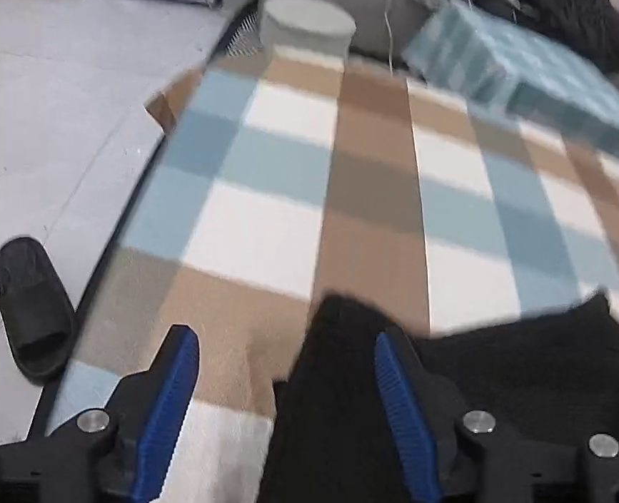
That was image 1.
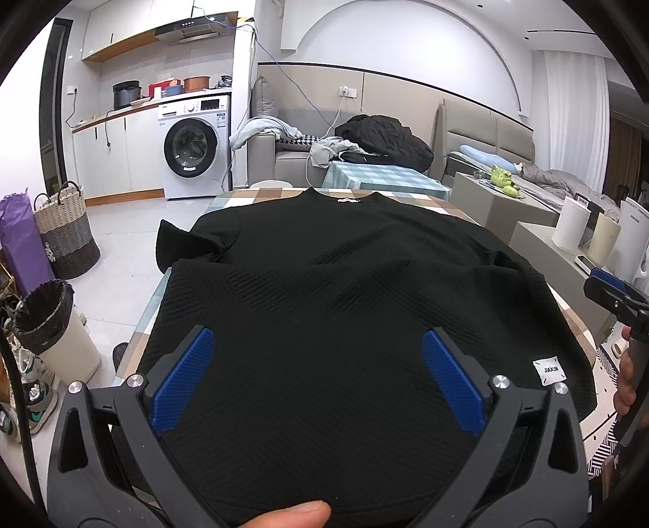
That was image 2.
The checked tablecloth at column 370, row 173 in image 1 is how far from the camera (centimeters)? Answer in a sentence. Looking through the camera, the checked tablecloth at column 370, row 173 in image 1 is about 31.7 cm away.
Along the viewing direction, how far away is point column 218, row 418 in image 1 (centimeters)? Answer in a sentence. The z-distance from the camera to point column 218, row 418 in image 1 is 18.5 cm.
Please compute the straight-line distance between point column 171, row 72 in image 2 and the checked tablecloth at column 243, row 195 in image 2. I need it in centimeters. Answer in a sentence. Point column 171, row 72 in image 2 and the checked tablecloth at column 243, row 195 in image 2 sit about 273.4 cm from each other.
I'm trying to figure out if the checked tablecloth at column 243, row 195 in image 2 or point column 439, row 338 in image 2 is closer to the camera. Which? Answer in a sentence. Out of the checked tablecloth at column 243, row 195 in image 2 and point column 439, row 338 in image 2, closest to the camera is point column 439, row 338 in image 2.
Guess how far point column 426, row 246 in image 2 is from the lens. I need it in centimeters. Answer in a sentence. From the lens, point column 426, row 246 in image 2 is about 55.1 cm away.
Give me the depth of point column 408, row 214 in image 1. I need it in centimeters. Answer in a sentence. Along the camera's viewing axis, point column 408, row 214 in image 1 is 29.9 cm out.
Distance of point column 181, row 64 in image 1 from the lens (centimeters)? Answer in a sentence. The depth of point column 181, row 64 in image 1 is 141.7 cm.
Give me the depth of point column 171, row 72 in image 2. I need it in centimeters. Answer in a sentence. The distance between the camera and point column 171, row 72 in image 2 comes out to 197.6 cm.
